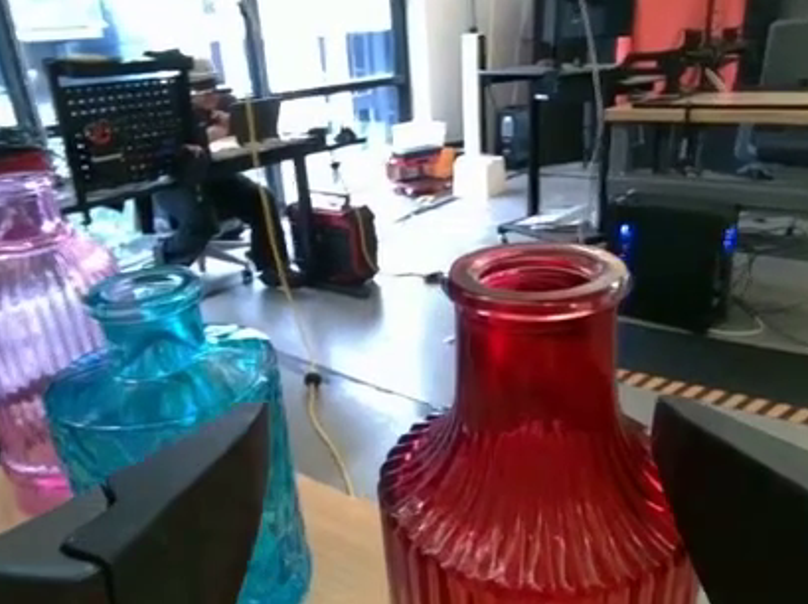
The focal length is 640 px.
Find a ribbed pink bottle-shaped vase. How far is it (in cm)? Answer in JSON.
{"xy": [36, 265], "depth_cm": 22.9}
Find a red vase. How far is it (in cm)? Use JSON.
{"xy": [544, 581], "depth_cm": 9.4}
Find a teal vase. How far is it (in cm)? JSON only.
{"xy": [180, 368], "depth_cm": 17.0}
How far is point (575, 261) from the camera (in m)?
0.105
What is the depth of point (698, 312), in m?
2.592
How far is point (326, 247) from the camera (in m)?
3.240
